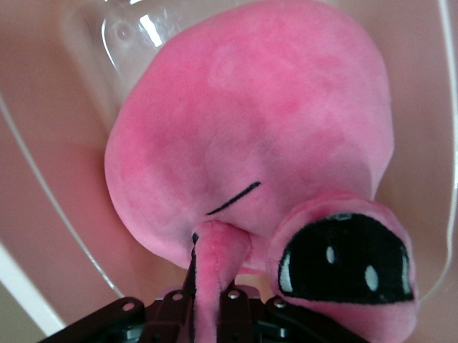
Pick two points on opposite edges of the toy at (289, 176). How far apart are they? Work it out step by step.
Physical span ≈ 14.7 cm
Opposite edges: (113, 202), (387, 163)
Span in the image = sqrt((387 - 113)^2 + (202 - 163)^2) = 277 px
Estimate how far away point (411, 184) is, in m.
0.20
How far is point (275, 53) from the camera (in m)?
0.13
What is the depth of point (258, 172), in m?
0.13
